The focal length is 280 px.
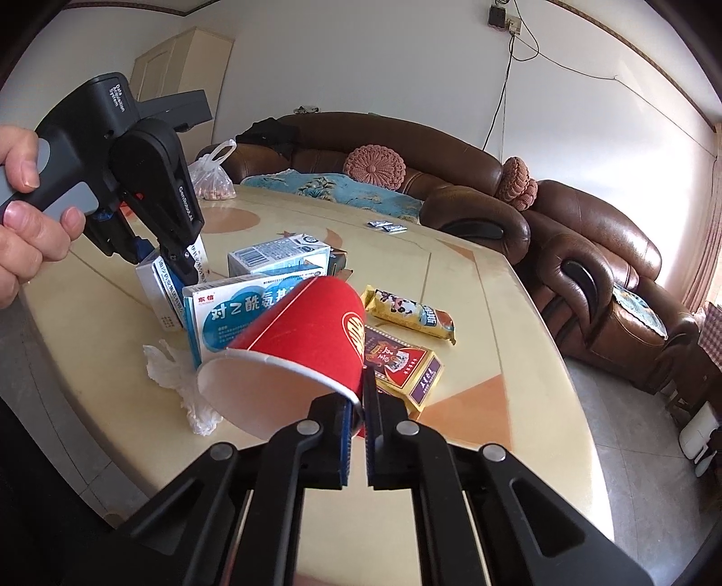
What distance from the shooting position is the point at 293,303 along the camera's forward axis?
5.35 inches

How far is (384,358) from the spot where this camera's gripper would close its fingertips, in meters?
0.073

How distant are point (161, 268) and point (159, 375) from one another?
3.04 inches

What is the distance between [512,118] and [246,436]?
218.4 centimetres

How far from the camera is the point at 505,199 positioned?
4.800 feet

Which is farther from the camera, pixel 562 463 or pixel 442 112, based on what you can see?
pixel 442 112

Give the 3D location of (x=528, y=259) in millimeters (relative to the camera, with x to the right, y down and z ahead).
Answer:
(801, -213, 1118)

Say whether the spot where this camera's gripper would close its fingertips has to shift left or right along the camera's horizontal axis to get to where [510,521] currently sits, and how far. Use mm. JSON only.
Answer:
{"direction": "right", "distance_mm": 32}

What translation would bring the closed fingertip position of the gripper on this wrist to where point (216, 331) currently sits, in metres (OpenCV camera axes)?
(-0.089, -0.020, 0.027)

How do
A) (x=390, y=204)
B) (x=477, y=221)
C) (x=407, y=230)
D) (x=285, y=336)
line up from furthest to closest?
(x=390, y=204), (x=477, y=221), (x=407, y=230), (x=285, y=336)

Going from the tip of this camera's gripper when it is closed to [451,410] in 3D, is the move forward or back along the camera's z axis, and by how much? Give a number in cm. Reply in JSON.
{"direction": "forward", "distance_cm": 6.7}

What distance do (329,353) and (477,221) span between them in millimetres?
1103

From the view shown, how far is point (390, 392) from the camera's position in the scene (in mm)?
173

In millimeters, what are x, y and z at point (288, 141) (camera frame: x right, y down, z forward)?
(-470, -1103, 1606)

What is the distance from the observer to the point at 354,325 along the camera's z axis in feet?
0.461

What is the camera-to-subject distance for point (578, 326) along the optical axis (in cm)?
103.6

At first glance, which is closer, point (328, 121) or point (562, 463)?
point (562, 463)

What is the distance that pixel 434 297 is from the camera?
36.2 centimetres

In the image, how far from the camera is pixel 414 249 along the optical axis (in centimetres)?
52.5

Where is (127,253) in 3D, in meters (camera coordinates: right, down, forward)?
(-0.184, -0.041, 0.162)

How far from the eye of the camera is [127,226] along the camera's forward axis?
0.504ft

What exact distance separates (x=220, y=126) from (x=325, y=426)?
3007 mm

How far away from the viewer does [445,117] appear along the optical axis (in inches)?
60.99

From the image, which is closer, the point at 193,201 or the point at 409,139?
the point at 193,201

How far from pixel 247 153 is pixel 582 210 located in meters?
2.101

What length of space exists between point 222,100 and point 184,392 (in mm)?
2995

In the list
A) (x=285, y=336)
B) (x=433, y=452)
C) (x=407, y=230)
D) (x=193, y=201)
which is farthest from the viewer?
(x=407, y=230)
